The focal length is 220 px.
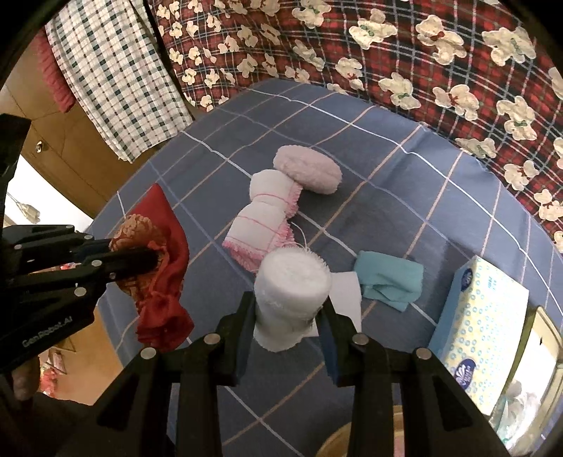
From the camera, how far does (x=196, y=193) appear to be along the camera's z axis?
0.278 m

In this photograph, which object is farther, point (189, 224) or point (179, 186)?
point (179, 186)

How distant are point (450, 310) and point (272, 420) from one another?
19.4 cm

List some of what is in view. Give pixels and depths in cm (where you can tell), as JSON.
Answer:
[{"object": "white rolled towel", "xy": [292, 292], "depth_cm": 8.9}, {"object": "flat white sheet", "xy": [347, 294], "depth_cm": 16.7}, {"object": "folded teal cloth", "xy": [387, 281], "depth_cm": 18.1}, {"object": "round pink puff", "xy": [308, 169], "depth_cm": 19.4}, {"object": "tissue box", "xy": [482, 327]}]

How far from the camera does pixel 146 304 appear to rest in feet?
0.341

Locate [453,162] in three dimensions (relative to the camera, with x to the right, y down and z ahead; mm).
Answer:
(258, -122, 238)

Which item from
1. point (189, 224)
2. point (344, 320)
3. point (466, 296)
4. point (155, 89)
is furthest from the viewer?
point (155, 89)

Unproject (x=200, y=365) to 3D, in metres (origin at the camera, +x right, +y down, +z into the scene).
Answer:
(-0.029, 0.042, 0.061)

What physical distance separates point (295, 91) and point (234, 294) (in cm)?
40.2

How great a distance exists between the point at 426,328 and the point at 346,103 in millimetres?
375

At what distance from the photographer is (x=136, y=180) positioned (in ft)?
1.072

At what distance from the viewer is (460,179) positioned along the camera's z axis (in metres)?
0.225

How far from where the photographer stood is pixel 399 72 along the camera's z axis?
8.54 inches

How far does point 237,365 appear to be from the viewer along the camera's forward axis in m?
0.069

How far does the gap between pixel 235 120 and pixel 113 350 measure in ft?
1.402

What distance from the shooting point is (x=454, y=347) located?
4.37 inches

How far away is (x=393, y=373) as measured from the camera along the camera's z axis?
0.062 m

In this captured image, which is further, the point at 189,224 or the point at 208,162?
the point at 208,162
